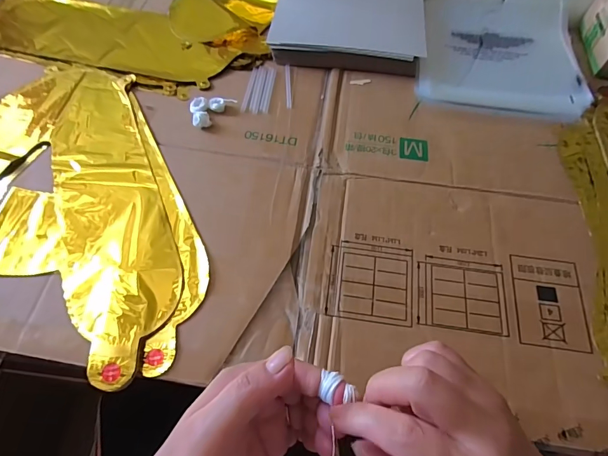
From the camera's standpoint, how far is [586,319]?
373 mm

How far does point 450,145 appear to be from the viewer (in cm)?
47.5

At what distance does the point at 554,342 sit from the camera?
0.363m

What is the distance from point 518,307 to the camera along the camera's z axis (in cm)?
37.8

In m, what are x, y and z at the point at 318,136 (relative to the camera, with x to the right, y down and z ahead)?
(0.018, -0.113, 0.478)

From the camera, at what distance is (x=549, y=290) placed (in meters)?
0.386

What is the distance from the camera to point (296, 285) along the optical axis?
1.259 feet

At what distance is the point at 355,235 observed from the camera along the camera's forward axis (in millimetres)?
409

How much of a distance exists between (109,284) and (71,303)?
36 millimetres

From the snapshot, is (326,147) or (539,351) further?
(326,147)

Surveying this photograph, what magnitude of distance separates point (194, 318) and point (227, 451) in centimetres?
18.8

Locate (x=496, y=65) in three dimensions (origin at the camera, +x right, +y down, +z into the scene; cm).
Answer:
(26.7, -22.6, 54.2)

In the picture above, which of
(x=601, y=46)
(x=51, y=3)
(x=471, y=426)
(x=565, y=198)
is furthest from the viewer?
(x=51, y=3)

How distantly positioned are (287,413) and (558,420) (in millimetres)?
245

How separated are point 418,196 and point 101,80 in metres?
0.435

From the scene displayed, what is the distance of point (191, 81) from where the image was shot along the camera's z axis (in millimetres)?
522

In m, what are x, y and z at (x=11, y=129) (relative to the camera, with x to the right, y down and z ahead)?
(-0.354, -0.119, 0.466)

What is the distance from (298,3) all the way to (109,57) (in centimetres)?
28.3

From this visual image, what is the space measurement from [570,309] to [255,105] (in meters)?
0.416

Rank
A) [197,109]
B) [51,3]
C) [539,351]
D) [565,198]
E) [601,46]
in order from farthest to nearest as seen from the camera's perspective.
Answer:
[51,3] → [601,46] → [197,109] → [565,198] → [539,351]

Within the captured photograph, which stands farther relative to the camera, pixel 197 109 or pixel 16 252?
pixel 197 109

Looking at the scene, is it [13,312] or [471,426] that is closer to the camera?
[471,426]

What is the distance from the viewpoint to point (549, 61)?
0.548m
